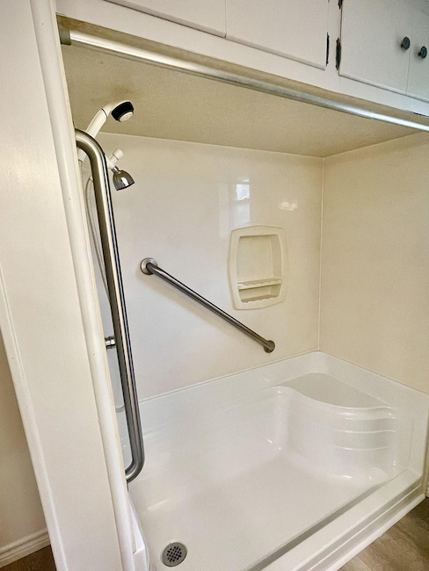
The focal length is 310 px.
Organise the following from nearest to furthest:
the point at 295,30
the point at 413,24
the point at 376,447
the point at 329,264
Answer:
the point at 295,30 → the point at 413,24 → the point at 376,447 → the point at 329,264

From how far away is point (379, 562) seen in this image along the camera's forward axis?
46.7 inches

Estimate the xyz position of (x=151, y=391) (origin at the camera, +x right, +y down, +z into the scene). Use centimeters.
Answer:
(-33, 58, 165)

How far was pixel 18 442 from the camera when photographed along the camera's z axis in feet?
4.38

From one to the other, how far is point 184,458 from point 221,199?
1446mm

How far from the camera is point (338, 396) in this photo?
5.78 feet

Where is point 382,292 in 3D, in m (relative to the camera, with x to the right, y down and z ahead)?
(0.97, 0.04, 1.68)

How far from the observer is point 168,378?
1.69 metres

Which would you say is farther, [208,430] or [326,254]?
[326,254]

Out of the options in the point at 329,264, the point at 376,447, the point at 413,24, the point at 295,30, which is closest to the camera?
the point at 295,30

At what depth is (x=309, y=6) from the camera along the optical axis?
0.94 meters

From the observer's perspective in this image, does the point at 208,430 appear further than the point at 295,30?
Yes

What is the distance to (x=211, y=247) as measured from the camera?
1.73 meters

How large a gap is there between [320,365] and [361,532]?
1013 millimetres

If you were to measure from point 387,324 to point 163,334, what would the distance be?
127 centimetres

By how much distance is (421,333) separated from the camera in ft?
4.94

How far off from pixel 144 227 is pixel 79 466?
1163 mm

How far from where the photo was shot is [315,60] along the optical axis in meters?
0.96

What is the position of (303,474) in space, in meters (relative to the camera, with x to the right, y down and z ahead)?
(0.51, 1.08, 1.63)

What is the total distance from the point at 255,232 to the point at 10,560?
1.98 meters

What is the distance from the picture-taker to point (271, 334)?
197 cm

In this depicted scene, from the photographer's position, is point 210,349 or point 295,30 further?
point 210,349

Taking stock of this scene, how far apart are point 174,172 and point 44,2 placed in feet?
3.56
